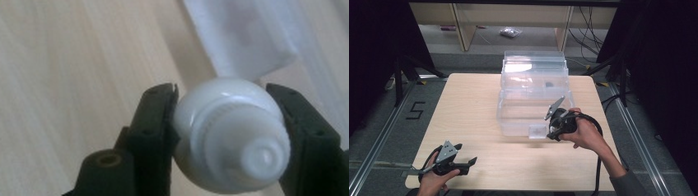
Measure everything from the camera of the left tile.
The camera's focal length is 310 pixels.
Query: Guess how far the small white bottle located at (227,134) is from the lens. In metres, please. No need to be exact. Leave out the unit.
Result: 0.07
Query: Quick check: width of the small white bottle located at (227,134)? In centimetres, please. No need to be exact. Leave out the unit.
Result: 3
